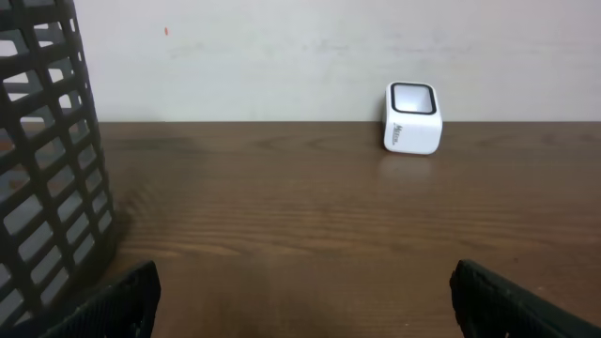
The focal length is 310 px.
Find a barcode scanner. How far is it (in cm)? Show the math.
Location: (412, 118)
Opposite edges: (383, 116), (442, 120)
Apparent size = sqrt((442 - 383)^2 + (120 - 116)^2) = 59 px
Actual size ≈ 9.2 cm
Distance = focal length * actual size / apparent size = 310 * 9.2 / 59 = 48.3 cm
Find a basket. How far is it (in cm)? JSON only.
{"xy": [47, 169], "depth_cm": 20.3}
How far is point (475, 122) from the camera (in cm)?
63.2
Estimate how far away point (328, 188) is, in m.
0.425
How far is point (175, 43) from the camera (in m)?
0.544
